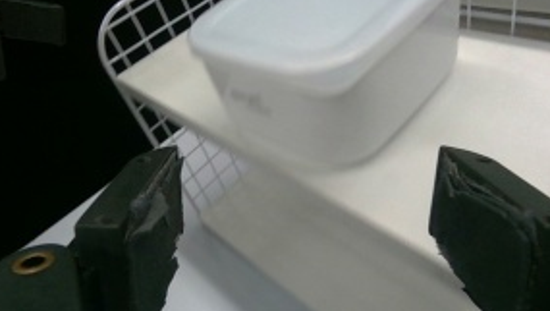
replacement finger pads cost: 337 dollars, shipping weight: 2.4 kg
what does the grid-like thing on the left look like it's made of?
it looks like white-coated metal wire.
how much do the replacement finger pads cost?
337 dollars
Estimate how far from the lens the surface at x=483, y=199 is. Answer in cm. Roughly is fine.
about 8 centimeters
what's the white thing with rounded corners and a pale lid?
a lidded storage container
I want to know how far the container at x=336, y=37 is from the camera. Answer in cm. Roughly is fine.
about 19 centimeters
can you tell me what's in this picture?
a gripper's two dark, worn fingers are open in front of a white lidded tub sitting on a pale surface next to some white wire mesh.
